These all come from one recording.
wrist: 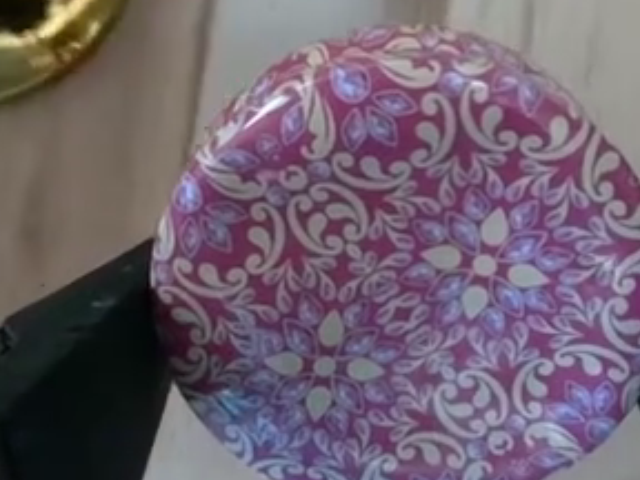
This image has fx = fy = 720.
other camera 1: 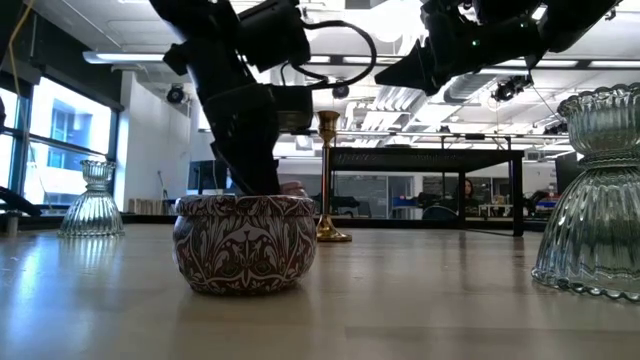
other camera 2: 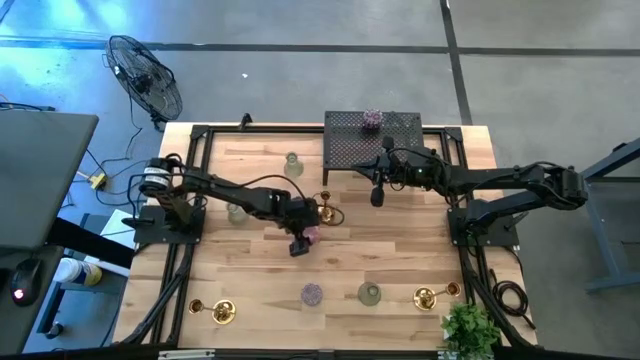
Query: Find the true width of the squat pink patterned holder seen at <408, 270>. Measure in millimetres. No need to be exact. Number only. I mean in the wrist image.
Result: 58
